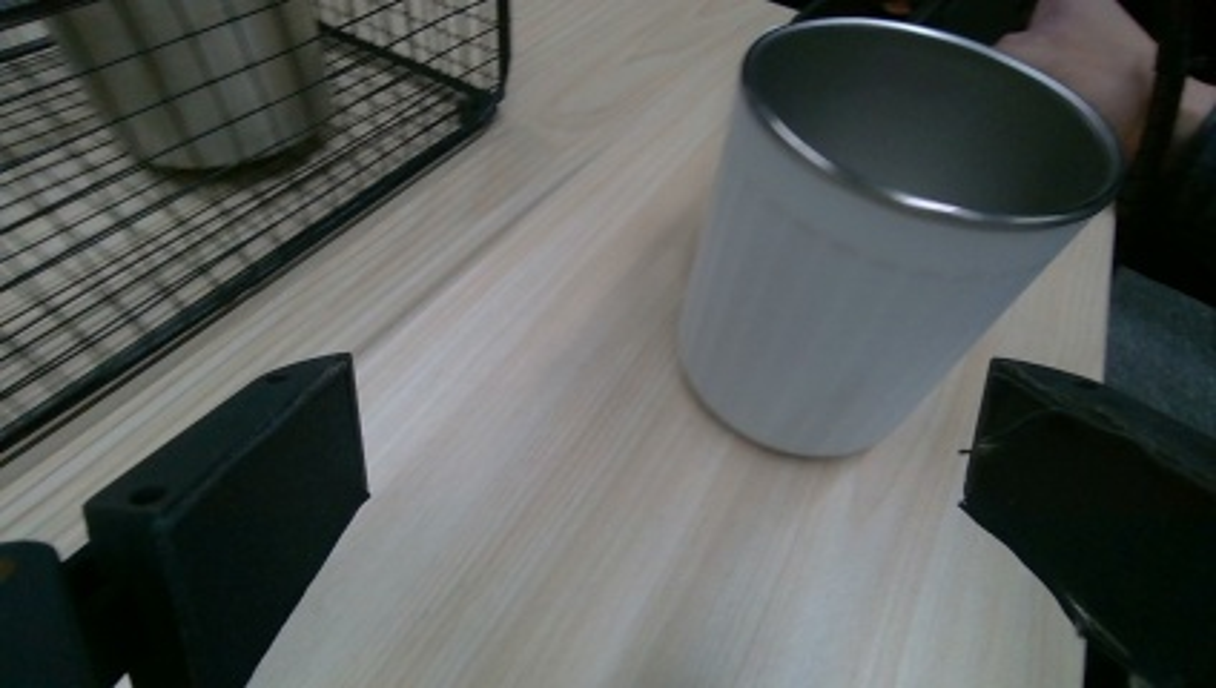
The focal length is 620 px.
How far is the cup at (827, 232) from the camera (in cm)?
14.2
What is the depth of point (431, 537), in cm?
17.1
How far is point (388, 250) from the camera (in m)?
0.239
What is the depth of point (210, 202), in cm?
24.6
